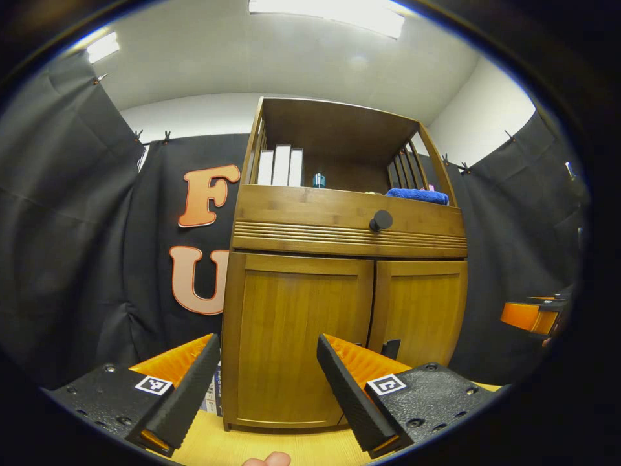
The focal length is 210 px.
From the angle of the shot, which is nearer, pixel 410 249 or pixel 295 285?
pixel 295 285

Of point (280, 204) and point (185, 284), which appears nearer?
point (280, 204)

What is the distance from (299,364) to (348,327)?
12.5cm

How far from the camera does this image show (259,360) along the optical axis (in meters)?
0.314

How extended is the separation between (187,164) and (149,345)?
1037 millimetres

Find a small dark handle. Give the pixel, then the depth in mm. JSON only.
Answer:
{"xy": [391, 348], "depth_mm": 350}

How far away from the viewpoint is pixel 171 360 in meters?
0.076

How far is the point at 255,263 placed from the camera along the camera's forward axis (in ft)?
1.168

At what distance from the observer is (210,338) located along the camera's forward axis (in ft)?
0.403

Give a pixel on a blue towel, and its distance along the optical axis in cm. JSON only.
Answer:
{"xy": [416, 195], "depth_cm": 48.5}

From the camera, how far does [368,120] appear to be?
63.5 cm

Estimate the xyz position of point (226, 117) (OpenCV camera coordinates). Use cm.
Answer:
(-60.7, -103.8, 128.1)

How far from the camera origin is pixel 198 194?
78.4 cm

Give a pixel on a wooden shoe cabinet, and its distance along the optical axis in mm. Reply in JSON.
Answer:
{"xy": [345, 233], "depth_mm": 398}

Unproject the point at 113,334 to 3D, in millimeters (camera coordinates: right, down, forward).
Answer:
(-765, 484, 440)

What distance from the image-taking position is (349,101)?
1.695 meters

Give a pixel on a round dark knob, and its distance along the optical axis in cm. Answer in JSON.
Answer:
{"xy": [380, 221], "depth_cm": 37.8}

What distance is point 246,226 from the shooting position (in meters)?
0.378

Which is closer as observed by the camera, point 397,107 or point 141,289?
point 141,289

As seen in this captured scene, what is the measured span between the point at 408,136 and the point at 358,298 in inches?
28.25

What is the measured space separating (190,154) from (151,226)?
18.17 inches
